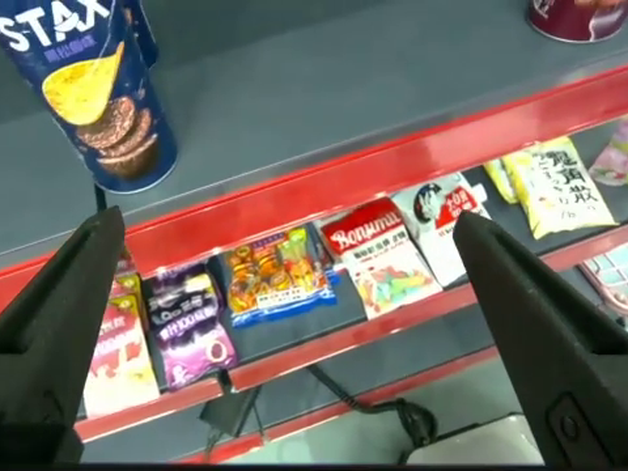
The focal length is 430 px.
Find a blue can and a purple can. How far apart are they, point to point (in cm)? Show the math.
Blue can: at (67, 38), depth ≈ 20.2 cm
Purple can: at (552, 21), depth ≈ 31.7 cm
Gap across the image ≈ 31.4 cm
Depth gap = 31.7 − 20.2 = 11.5 cm
Distance = √(gap across the image² + depth gap²) = √(31.4² + 11.5²) = 33.4 cm
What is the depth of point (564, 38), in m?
0.317
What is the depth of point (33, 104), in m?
0.361
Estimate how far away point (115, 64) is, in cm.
22.3
